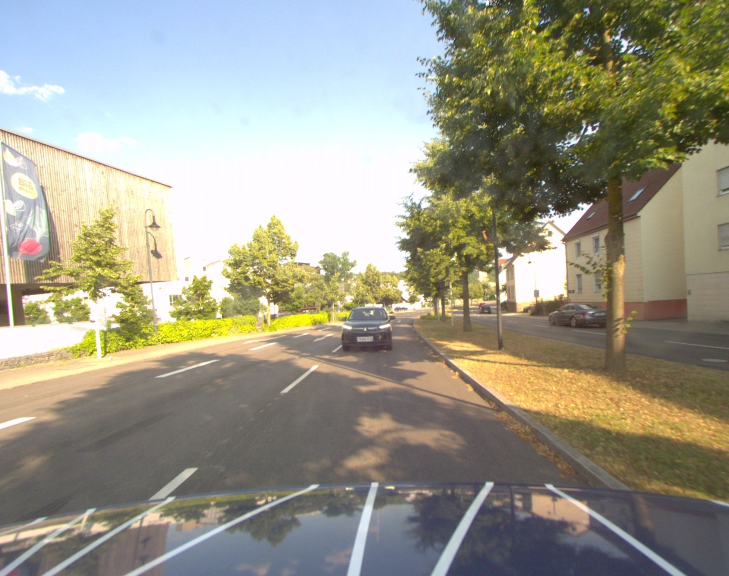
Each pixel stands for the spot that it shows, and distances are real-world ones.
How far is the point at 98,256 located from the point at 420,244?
43.2ft

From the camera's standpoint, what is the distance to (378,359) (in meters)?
10.8

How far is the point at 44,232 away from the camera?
13.3 meters

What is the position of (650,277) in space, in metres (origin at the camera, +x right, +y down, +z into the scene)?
(18.05, -0.62, 20.90)

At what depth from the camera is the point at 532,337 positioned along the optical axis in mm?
15687

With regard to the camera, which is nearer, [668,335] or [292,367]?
[292,367]

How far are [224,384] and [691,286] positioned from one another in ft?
76.2

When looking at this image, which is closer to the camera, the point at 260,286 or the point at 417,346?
the point at 417,346

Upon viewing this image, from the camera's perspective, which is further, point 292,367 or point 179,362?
point 179,362

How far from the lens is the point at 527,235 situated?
595 inches

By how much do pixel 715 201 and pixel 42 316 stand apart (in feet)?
210

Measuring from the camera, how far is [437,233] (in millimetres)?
17535

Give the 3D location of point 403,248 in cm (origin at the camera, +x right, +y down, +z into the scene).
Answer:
(219, -210, 1883)

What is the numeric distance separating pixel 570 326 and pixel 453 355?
16011 millimetres

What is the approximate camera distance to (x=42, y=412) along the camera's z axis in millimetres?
6221

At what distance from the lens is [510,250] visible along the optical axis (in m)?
16.2

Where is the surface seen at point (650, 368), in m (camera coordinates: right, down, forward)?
(6.12, 1.73, 6.93)

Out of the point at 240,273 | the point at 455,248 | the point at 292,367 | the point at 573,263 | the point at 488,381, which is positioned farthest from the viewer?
the point at 573,263

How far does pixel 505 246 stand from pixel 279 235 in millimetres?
16552

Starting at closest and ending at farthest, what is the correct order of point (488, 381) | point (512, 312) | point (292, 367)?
point (488, 381), point (292, 367), point (512, 312)

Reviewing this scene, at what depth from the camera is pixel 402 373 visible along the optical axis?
27.7ft

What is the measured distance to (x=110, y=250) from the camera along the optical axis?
1346cm

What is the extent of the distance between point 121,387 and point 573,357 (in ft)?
37.6
